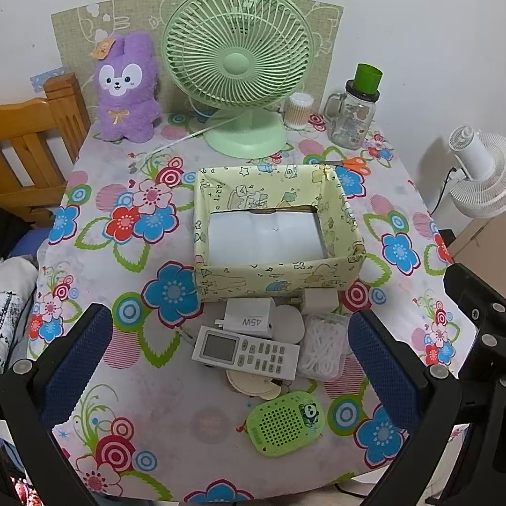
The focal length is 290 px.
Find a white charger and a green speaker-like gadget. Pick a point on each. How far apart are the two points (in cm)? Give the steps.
White charger: pixel (249, 319), depth ~ 32.6 cm
Green speaker-like gadget: pixel (283, 421), depth ~ 27.6 cm
Gap across the image ~ 12.6 cm
Depth gap = 32.6 - 27.6 = 5.0 cm
Distance = sqrt(gap across the image**2 + depth gap**2) = sqrt(12.6**2 + 5.0**2) = 13.6 cm
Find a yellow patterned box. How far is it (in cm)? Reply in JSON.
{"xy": [275, 225], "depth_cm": 44.3}
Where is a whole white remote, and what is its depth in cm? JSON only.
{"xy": [244, 354], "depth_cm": 30.7}
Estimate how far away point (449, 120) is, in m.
0.672
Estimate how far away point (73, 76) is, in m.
0.481
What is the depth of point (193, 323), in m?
0.356
